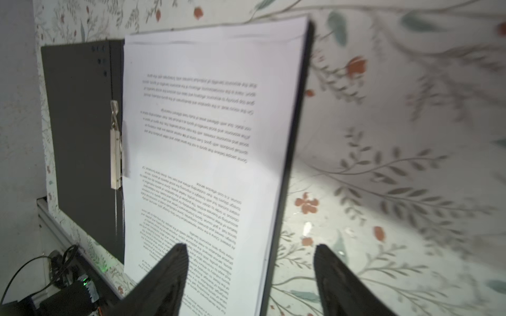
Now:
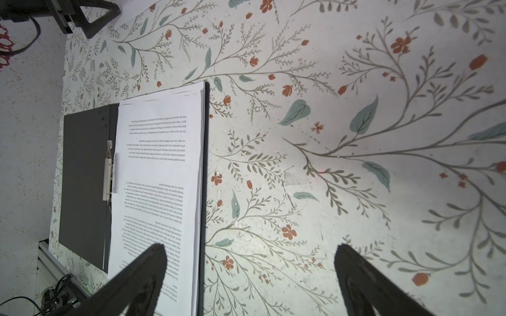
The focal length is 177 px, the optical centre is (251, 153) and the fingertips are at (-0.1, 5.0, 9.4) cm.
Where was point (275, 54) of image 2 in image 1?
out of view
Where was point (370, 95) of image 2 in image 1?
out of view
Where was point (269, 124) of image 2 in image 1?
[464, 137]
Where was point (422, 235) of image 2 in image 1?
out of view
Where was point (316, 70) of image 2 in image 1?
out of view
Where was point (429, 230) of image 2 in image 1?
out of view
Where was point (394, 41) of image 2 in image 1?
out of view
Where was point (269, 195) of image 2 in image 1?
[423, 264]
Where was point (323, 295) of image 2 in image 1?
out of view
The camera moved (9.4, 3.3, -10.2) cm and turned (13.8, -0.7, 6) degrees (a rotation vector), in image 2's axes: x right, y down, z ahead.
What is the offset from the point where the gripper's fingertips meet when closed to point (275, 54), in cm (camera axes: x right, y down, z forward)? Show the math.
Match in image 1: out of view, so can't triangulate
Estimated depth ≈ 19.4 cm
Right of the camera ≈ 2.6 cm
Down from the camera ≈ -10.3 cm
Offset = (right, down, depth) - fingertips = (2.6, -10.3, 19.4) - (-0.1, 5.0, 9.4) = (2.7, -15.3, 10.0) cm
If I closed now, would that point be between the fingertips? no
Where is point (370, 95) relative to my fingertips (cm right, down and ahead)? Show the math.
Match in image 1: out of view, so can't triangulate
Estimated depth ≈ 15.2 cm
Right of the camera ≈ 10.2 cm
Down from the camera ≈ -4.8 cm
Offset = (right, down, depth) - fingertips = (10.2, -4.8, 15.2) - (-0.1, 5.0, 9.4) = (10.3, -9.8, 5.8) cm
If I closed now, would that point be between the fingertips? no
